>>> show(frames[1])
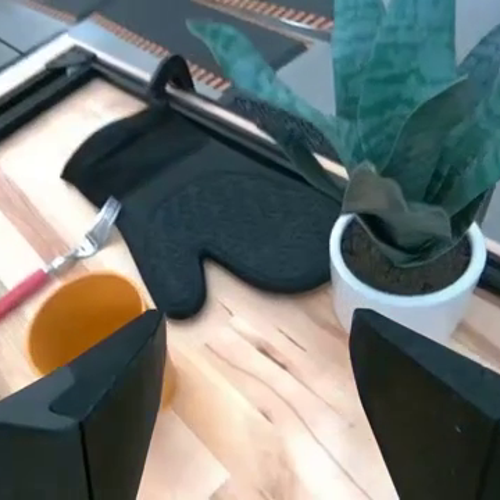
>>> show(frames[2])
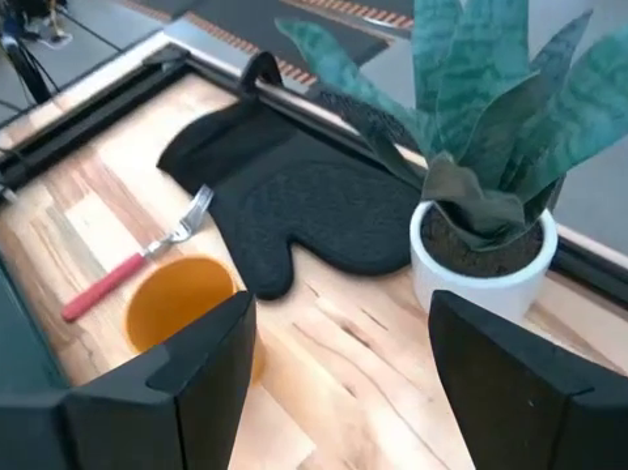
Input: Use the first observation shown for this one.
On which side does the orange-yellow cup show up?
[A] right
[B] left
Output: B
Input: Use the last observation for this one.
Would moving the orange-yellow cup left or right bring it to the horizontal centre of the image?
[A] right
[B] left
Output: A
